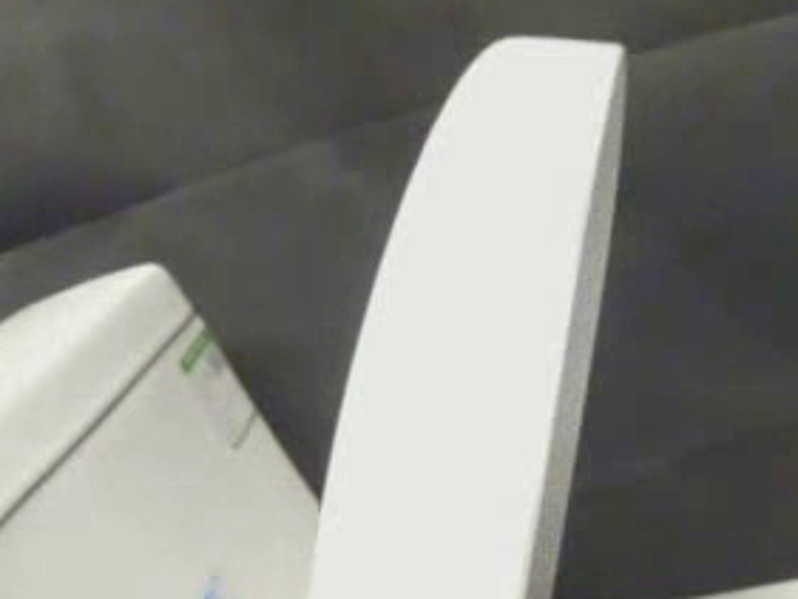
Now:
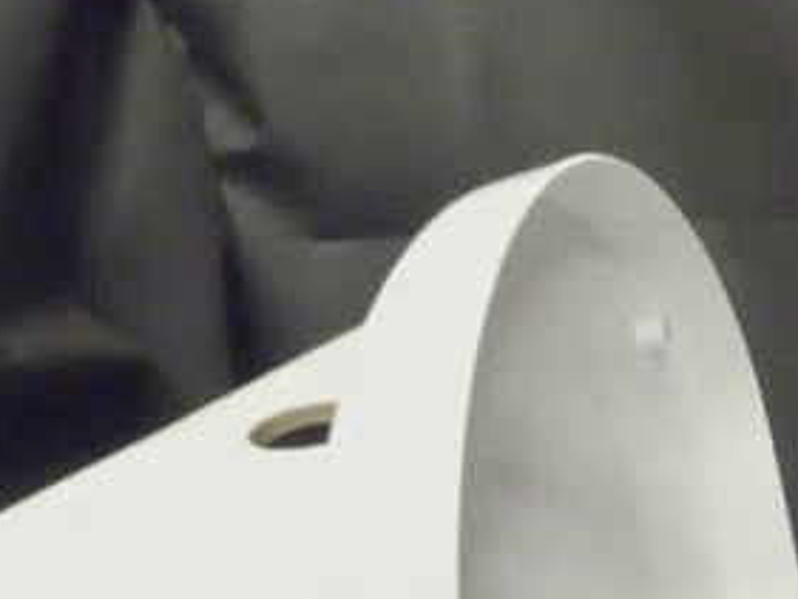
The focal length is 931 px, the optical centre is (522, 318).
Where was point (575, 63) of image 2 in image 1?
[146, 44]
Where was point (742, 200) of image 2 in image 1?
[332, 121]
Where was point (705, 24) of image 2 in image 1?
out of view
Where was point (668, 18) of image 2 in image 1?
out of view
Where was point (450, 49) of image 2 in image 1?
[35, 60]
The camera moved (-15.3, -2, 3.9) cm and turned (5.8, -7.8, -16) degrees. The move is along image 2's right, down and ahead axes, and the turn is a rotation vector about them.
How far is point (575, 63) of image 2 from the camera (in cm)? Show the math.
In image 1: (146, 44)
Lens distortion: too large to triangulate
Estimated depth ≈ 59.2 cm
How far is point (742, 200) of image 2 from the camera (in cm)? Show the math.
In image 1: (332, 121)
Lens distortion: too large to triangulate
Estimated depth ≈ 60.4 cm
